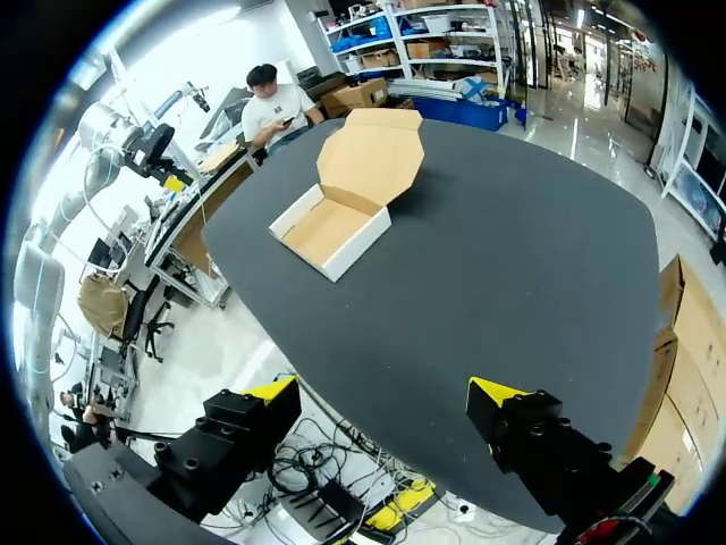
Prompt: Camera distance of the box located at (330, 227)?
Response: 43.8 centimeters

Prompt: The point at (415, 245) is less than 71 centimeters from camera, true? (Y/N)
Response: Y

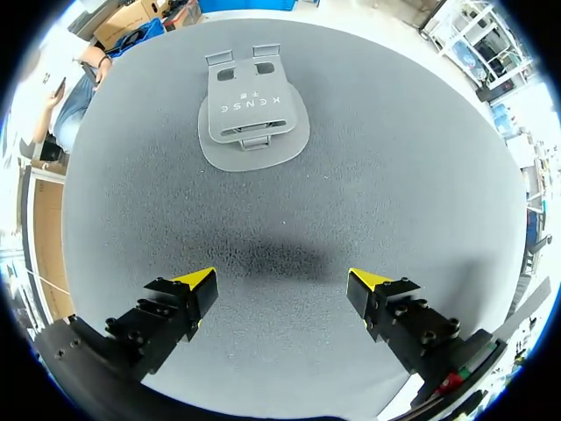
Prompt: Camera distance of the grey metal phone stand located at (252, 119)?
Response: 10.9 centimeters

Prompt: The point at (282, 325) is less than 20 centimeters from camera, true? (Y/N)
Response: Y

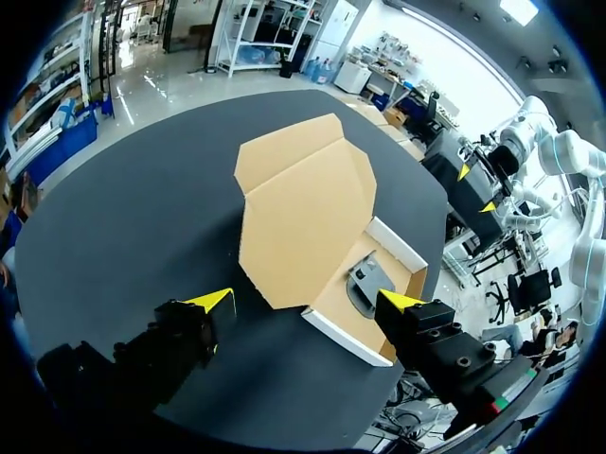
Prompt: Camera distance of the point at (453, 219)?
Response: 159.8 centimeters

Prompt: The point at (449, 158) is less than 200 centimeters from camera, true? (Y/N)
Response: Y

